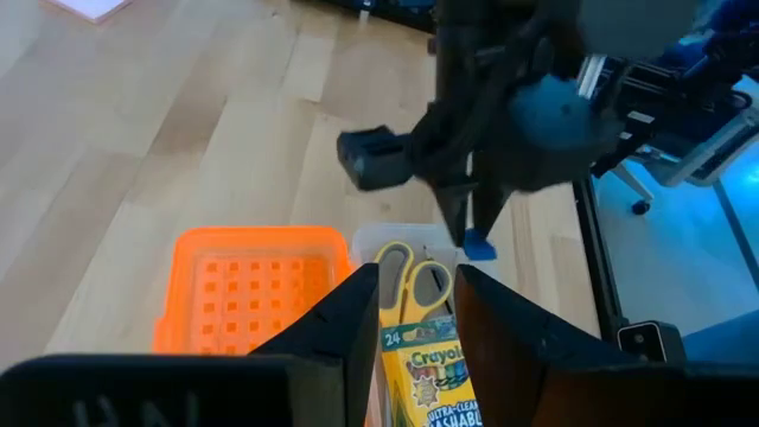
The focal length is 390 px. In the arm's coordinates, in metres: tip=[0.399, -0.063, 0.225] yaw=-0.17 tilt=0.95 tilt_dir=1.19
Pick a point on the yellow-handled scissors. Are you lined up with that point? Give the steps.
Yellow-handled scissors: pixel (407, 312)
Spot straight below the gripper: (315, 397)
Gap right in the picture ≈ 0.071 m
Gap up in the picture ≈ 0.067 m
Picture right, in the arm's axes = (cos(yaw), sin(yaw)) = (cos(-0.17), sin(-0.17)) = (0.986, -0.169)
Picture up, in the arm's axes = (-sin(yaw), cos(yaw)) = (0.169, 0.986)
Move = gap right · picture right + gap up · picture up = 0.071 · (0.986, -0.169) + 0.067 · (0.169, 0.986) = (0.081, 0.054) m
New position = tip + move = (0.399, -0.063) + (0.081, 0.054) = (0.480, -0.009) m
Length of the move = √(0.081² + 0.054²) = 0.097 m
Lined up (within 0.02 m)? 0.097 ≥ 0.02, so no
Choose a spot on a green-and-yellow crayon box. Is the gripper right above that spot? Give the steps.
Green-and-yellow crayon box: pixel (433, 402)
Spot straight below the gripper: (315, 397)
Gap right in the picture ≈ 0.079 m
Gap up in the picture ≈ -0.007 m
Picture right, in the arm's axes = (cos(yaw), sin(yaw)) = (cos(-0.17), sin(-0.17)) = (0.986, -0.169)
Picture up, in the arm's axes = (-sin(yaw), cos(yaw)) = (0.169, 0.986)
Move = gap right · picture right + gap up · picture up = 0.079 · (0.986, -0.169) + (-0.007) · (0.169, 0.986) = (0.077, -0.020) m
New position = tip + move = (0.399, -0.063) + (0.077, -0.020) = (0.476, -0.083) m
Length of the move = √(0.077² + (-0.020)²) = 0.080 m
Lined up (within 0.02 m)? 0.080 ≥ 0.02, so no
